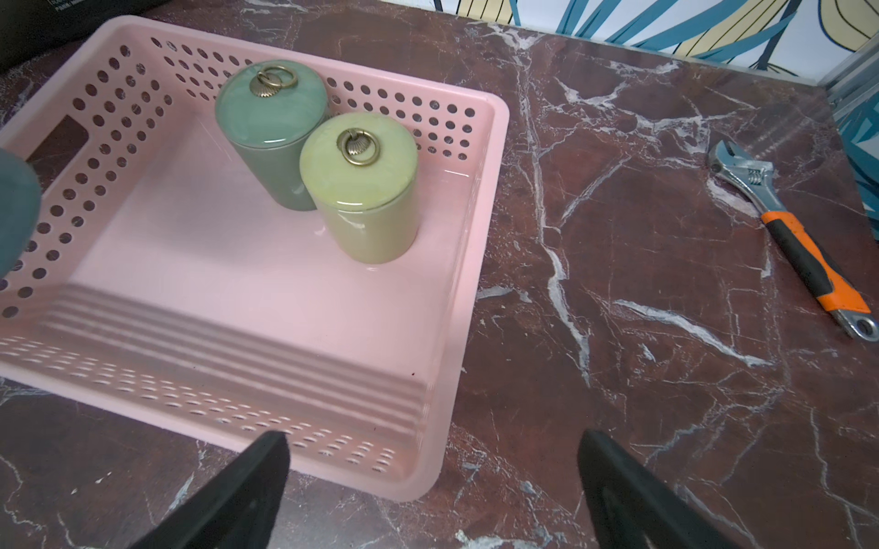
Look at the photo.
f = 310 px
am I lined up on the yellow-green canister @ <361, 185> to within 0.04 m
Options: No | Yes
No

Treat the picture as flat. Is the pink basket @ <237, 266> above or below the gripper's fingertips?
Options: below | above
above

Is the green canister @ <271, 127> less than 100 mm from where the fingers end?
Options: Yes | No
No

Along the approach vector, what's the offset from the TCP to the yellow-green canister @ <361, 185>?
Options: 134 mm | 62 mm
134 mm

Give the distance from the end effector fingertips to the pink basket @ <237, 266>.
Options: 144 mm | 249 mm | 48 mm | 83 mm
249 mm

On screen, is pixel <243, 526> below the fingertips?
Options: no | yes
yes

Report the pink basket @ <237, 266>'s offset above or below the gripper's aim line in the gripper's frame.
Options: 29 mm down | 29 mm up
29 mm down

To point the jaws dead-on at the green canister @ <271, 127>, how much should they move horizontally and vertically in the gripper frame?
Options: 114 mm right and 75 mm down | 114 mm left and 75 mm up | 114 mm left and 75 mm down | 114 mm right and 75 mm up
114 mm left and 75 mm up

